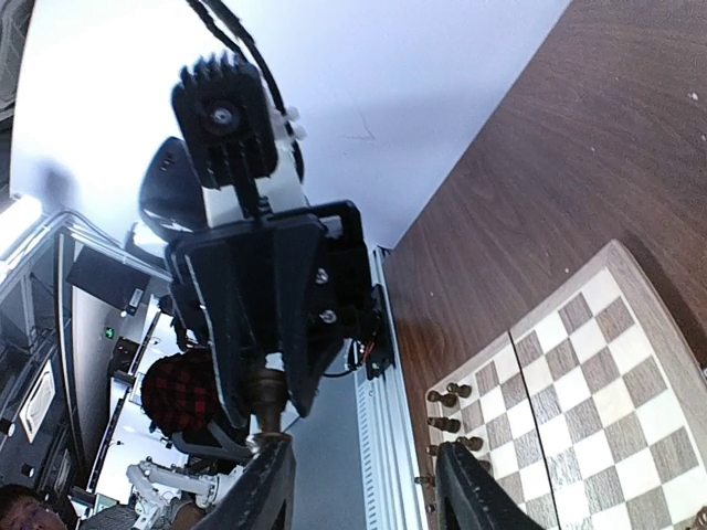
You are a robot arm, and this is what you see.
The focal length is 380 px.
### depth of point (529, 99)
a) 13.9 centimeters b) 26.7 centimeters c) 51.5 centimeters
c

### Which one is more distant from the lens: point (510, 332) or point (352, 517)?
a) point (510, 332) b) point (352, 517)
b

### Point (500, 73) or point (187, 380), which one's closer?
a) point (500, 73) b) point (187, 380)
a

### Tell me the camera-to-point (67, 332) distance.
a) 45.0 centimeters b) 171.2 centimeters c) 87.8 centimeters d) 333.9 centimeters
d

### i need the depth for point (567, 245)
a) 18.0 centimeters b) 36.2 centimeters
b

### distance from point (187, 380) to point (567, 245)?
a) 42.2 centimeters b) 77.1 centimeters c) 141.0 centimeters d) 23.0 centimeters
c

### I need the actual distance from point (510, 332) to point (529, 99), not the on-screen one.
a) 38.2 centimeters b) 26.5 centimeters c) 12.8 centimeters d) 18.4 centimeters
a

